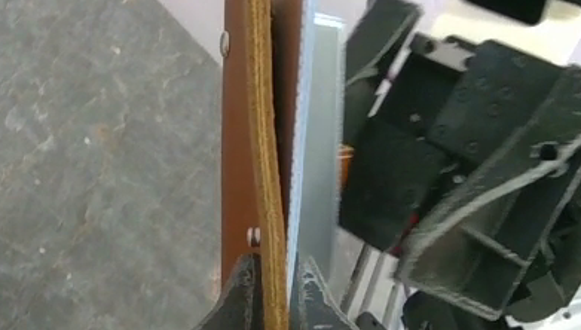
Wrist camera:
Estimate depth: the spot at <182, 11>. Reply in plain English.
That's 78.6 centimetres.
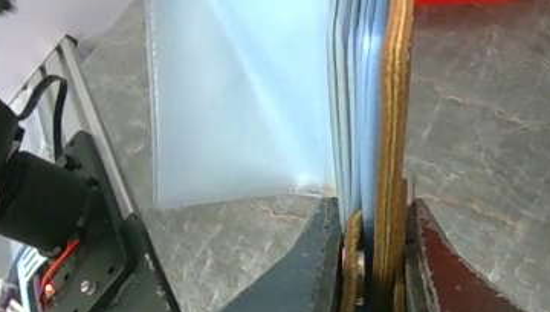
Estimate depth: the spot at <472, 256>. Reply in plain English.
That's 28.9 centimetres.
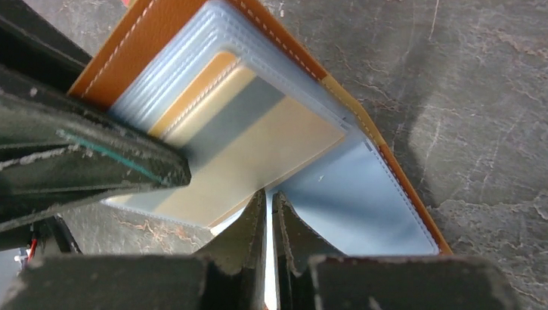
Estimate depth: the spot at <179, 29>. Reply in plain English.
That's 8.7 centimetres.
